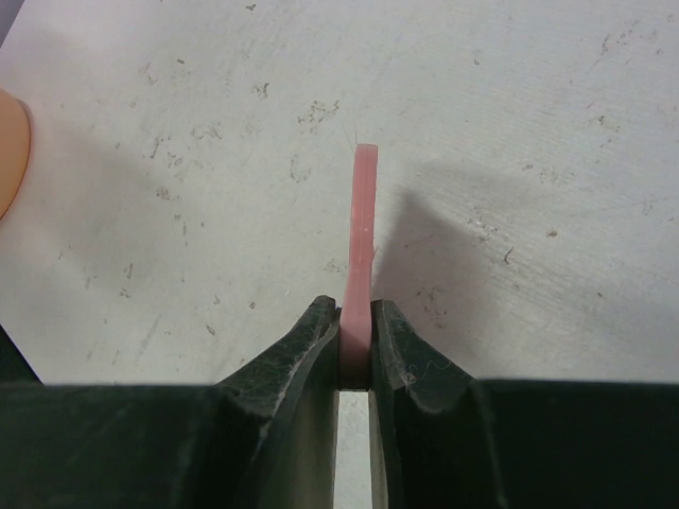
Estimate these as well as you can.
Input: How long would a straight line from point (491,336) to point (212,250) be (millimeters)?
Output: 238 mm
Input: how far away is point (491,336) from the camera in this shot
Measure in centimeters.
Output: 26.9 cm
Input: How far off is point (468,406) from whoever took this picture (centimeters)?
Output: 3.6 cm
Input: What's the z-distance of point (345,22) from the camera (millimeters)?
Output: 375 mm
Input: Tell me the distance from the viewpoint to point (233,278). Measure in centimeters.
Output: 37.5 cm
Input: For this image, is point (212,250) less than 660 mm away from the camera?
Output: yes
